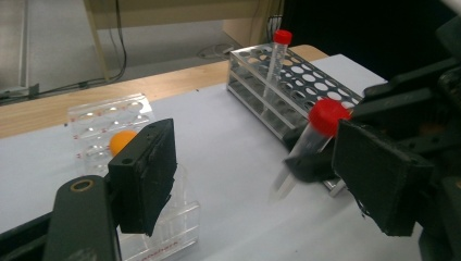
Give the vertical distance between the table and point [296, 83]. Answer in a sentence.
Measured up from the table, point [296, 83] is at 7.4 cm.
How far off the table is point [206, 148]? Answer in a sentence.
Relative to the table, the height of point [206, 148] is 0.0 cm.
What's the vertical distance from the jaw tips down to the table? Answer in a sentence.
The fingertips are 16.5 cm off the table.
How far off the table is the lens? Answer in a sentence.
The camera is 24.3 cm above the table.
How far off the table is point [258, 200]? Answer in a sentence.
Point [258, 200] is 0.0 cm above the table.
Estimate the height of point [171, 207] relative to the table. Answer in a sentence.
Relative to the table, the height of point [171, 207] is 7.1 cm.
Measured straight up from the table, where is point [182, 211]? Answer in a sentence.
Point [182, 211] is 7.1 cm above the table.
